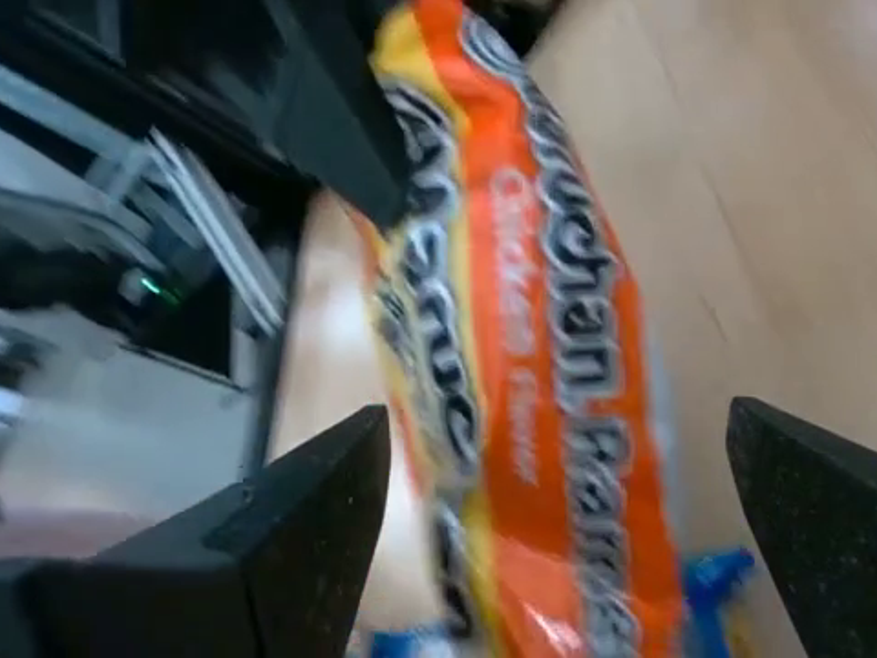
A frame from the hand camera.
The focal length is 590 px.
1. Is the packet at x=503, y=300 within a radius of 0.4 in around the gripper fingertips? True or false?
False
